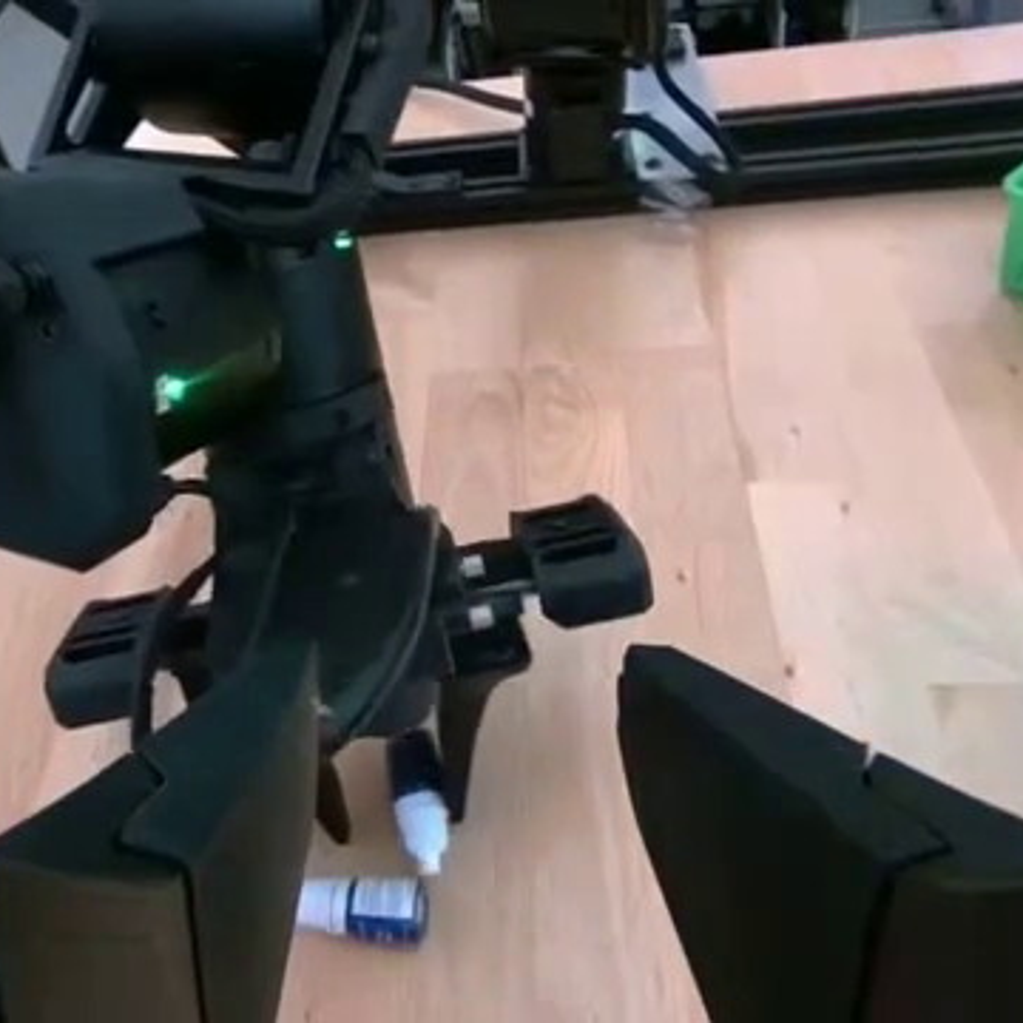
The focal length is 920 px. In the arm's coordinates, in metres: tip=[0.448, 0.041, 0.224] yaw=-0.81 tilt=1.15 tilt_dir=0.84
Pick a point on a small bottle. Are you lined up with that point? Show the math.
Small bottle: pixel (350, 907)
Going straight down, the gripper lands: below the picture
Gap right in the picture ≈ -0.054 m
Gap up in the picture ≈ 0.052 m
Picture right, in the arm's axes = (cos(yaw), sin(yaw)) = (cos(-0.81), sin(-0.81)) = (0.689, -0.724)
Picture up, in the arm's axes = (-sin(yaw), cos(yaw)) = (0.724, 0.689)
Move = gap right * picture right + gap up * picture up = -0.054 * (0.689, -0.724) + 0.052 * (0.724, 0.689) = (0.000, 0.075) m
Target = tip + move = (0.448, 0.041) + (0.000, 0.075) = (0.448, 0.116) m
Distance to move = sqrt(0.000^2 + 0.075^2) = 0.075 m
Lined up (within 0.02 m)? 0.075 >= 0.02, so no
